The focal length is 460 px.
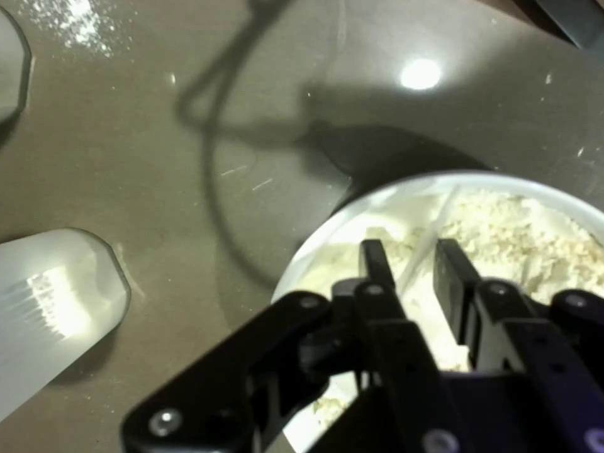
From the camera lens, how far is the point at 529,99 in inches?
8.38

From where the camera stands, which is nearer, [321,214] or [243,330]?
[243,330]

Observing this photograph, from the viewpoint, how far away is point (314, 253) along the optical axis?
7.35 inches

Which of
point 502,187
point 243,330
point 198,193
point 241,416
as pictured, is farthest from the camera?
point 198,193

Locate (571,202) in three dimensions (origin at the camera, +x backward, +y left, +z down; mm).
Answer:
(-158, -95, -9)

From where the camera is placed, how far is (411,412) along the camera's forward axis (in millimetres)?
73

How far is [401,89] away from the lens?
8.85 inches

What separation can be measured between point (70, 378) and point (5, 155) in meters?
0.147

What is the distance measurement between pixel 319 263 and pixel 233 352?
97 millimetres

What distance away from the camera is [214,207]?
0.861 feet

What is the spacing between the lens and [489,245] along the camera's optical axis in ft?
0.594

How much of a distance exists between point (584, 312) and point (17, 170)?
0.983 feet

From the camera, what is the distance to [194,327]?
0.285 metres

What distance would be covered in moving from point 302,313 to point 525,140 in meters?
0.162

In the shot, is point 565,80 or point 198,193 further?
point 198,193

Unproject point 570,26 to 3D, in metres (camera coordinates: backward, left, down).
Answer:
(-0.878, -0.526, -0.392)

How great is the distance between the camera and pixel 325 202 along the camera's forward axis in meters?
0.247

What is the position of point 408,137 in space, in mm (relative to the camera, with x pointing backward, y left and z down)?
(-230, -53, -45)

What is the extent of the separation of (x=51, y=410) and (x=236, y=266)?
0.580 feet

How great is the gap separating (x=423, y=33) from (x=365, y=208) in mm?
99

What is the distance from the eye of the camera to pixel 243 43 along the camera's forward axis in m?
0.237

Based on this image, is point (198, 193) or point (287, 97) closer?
point (287, 97)

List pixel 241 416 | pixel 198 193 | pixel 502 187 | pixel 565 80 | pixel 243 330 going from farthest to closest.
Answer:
pixel 198 193 → pixel 565 80 → pixel 502 187 → pixel 243 330 → pixel 241 416
